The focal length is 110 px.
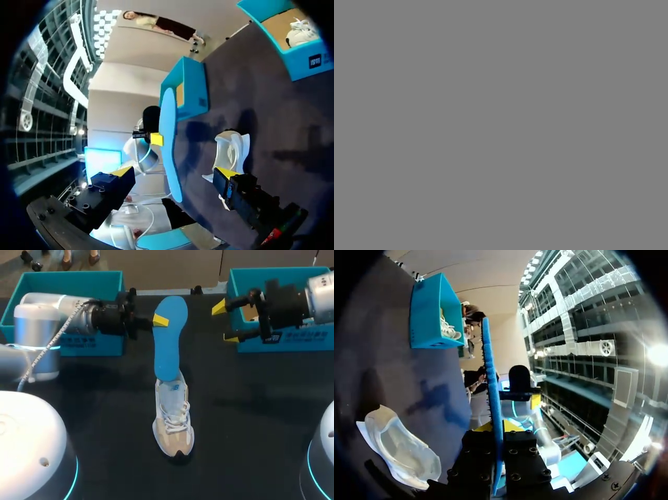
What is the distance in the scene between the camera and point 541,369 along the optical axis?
713.3 cm

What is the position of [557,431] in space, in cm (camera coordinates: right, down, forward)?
(371.7, 340.6, 574.4)

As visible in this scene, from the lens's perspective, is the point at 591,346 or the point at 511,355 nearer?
the point at 511,355

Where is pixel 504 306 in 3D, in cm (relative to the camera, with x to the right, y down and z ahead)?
(9.5, -169.5, 223.1)

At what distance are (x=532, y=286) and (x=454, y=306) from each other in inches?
276.31

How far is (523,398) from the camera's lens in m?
0.324

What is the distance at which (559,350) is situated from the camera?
4.837 metres

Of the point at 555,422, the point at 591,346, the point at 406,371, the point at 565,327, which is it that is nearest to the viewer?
the point at 406,371

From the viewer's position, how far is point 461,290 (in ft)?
5.407

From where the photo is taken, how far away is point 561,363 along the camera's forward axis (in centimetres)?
559.2

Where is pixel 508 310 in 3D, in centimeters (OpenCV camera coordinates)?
(21.5, -166.2, 236.7)

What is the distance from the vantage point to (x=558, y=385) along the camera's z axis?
17.978ft

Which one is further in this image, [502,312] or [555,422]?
[555,422]

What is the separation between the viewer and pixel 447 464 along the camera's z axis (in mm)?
347

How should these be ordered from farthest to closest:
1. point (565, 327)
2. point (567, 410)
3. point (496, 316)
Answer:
point (567, 410), point (565, 327), point (496, 316)

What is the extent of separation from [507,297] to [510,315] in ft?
1.639

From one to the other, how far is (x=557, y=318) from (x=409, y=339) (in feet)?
19.125

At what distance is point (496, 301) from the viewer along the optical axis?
6.760 feet

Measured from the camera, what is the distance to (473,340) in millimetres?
1994

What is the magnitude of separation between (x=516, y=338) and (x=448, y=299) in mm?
2127

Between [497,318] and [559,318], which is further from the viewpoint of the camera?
[559,318]

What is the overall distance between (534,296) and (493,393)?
7389 mm

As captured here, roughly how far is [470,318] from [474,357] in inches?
33.65
